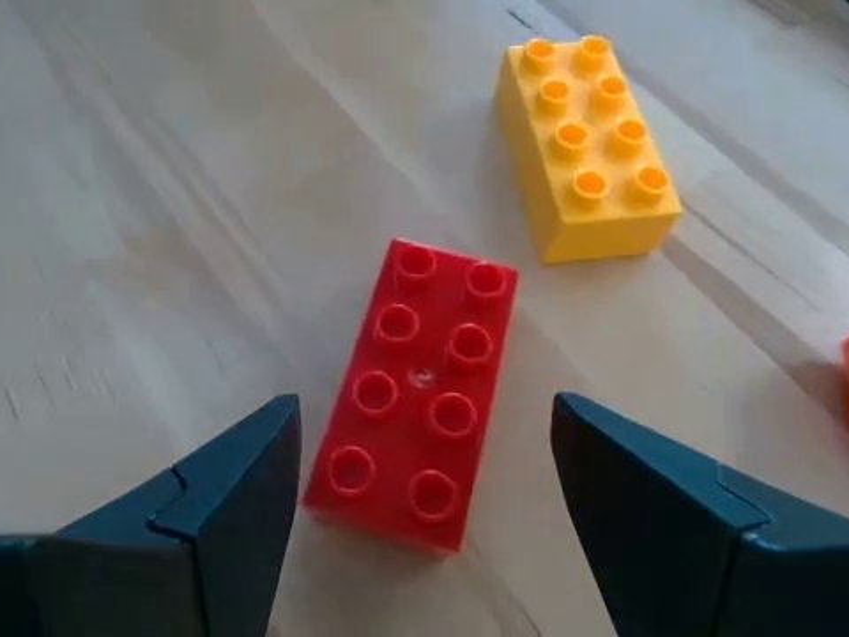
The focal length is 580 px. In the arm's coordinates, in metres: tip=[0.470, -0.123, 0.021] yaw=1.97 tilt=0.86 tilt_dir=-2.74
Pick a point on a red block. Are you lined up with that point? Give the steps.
Red block: pixel (418, 393)
Where the gripper would land if it went straight down: (431, 428)
Error right in the image: about -0.002 m
Error up in the image: about 0.007 m
Image right, in the arm's axes = (cos(yaw), sin(yaw)) = (cos(1.97), sin(1.97)) = (-0.389, 0.921)
Image up, in the arm's axes = (-sin(yaw), cos(yaw)) = (-0.921, -0.389)
Move = error right * image right + error up * image up = -0.002 * (-0.389, 0.921) + 0.007 * (-0.921, -0.389) = (-0.006, -0.005) m
Target = tip + move = (0.470, -0.123) + (-0.006, -0.005) = (0.464, -0.128) m
Length of the move = sqrt((-0.006)^2 + (-0.005)^2) = 0.008 m
Lined up (within 0.02 m)? 0.008 < 0.02, so yes
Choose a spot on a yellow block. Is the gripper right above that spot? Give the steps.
Yellow block: pixel (588, 122)
Where the gripper would land if it went straight down: (431, 428)
Error right in the image: about 0.046 m
Error up in the image: about 0.085 m
Image right, in the arm's axes = (cos(yaw), sin(yaw)) = (cos(1.97), sin(1.97)) = (-0.389, 0.921)
Image up, in the arm's axes = (-sin(yaw), cos(yaw)) = (-0.921, -0.389)
Move = error right * image right + error up * image up = 0.046 * (-0.389, 0.921) + 0.085 * (-0.921, -0.389) = (-0.096, 0.009) m
Target = tip + move = (0.470, -0.123) + (-0.096, 0.009) = (0.374, -0.114) m
Length of the move = sqrt((-0.096)^2 + 0.009^2) = 0.096 m
Lined up (within 0.02 m)? 0.096 >= 0.02, so no
